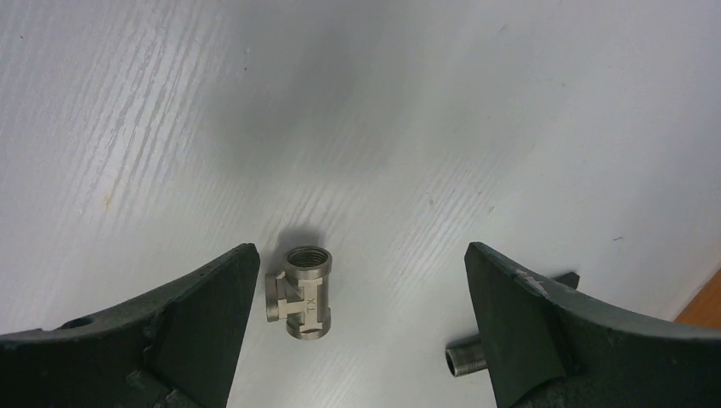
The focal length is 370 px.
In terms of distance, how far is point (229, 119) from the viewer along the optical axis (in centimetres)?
17.2

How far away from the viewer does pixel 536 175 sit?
9.20 inches

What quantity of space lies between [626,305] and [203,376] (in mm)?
347

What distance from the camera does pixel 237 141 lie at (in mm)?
177

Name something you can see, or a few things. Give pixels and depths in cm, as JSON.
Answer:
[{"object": "T-shaped fitting", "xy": [304, 291], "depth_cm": 19.0}]

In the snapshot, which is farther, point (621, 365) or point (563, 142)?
point (563, 142)

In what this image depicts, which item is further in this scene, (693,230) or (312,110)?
(693,230)

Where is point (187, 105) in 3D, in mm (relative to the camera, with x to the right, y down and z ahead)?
(-81, -45, 165)

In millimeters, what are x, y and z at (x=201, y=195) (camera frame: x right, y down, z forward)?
(-82, -5, 182)

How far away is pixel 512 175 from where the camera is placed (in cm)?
22.8

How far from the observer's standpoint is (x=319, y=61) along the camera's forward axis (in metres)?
0.173

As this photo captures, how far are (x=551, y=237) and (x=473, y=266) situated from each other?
0.149m

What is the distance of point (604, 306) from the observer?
0.273 feet

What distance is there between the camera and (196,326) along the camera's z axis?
95mm

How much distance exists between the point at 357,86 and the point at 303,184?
0.057 m

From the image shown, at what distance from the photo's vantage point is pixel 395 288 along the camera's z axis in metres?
0.237

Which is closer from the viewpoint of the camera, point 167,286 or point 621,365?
point 621,365

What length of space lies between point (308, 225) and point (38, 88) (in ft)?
0.425
